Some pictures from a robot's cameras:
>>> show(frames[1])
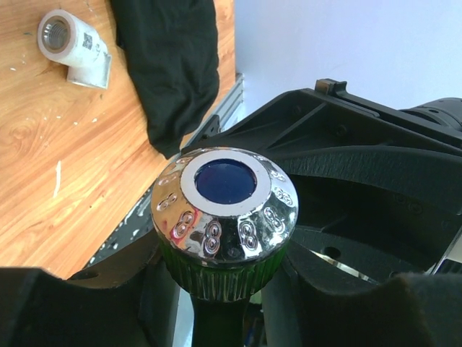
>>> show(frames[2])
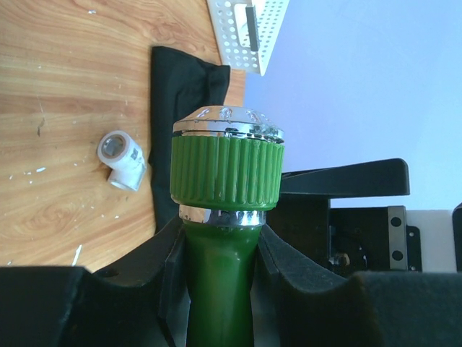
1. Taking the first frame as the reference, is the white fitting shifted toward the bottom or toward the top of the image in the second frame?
Toward the bottom
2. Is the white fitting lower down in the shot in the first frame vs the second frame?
No
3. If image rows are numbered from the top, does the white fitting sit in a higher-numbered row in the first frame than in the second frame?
No
